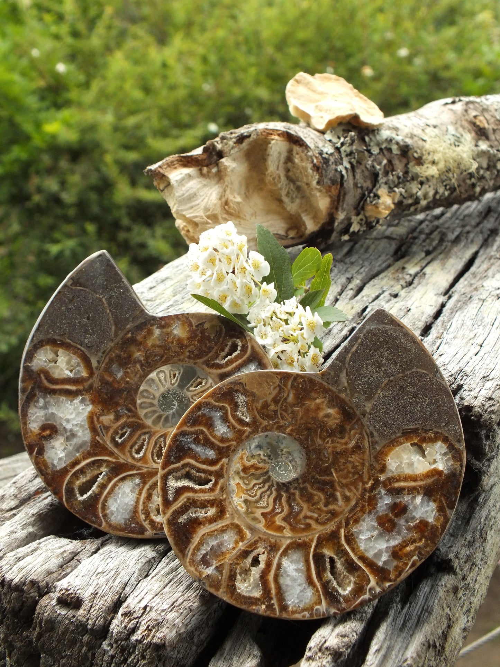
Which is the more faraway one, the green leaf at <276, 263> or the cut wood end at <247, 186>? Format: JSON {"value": "cut wood end"}
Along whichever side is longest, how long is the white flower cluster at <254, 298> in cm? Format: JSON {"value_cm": 6.8}
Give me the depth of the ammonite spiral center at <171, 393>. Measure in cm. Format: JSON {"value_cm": 35.3}
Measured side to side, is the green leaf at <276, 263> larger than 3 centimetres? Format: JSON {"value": false}
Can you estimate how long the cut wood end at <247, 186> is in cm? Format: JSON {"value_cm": 8.8}
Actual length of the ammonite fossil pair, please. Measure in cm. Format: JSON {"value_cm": 15.9}
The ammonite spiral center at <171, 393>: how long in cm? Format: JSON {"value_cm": 2.9}
